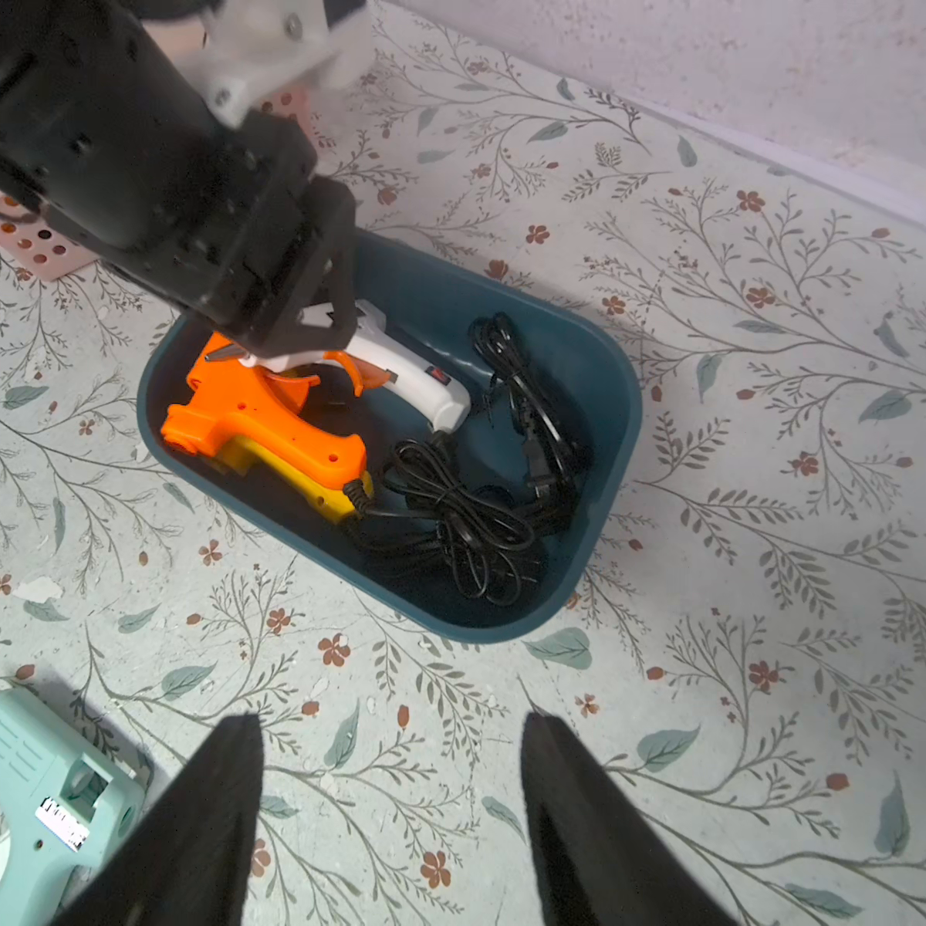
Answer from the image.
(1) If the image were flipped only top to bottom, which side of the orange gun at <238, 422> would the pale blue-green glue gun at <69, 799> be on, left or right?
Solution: left
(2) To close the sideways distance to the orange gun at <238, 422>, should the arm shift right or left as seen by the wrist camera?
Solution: left
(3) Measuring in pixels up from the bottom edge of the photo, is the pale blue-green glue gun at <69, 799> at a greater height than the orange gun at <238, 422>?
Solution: no
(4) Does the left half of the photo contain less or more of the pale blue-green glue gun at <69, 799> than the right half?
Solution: more
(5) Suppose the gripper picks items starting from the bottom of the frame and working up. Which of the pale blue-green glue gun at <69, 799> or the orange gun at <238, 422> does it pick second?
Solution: the orange gun
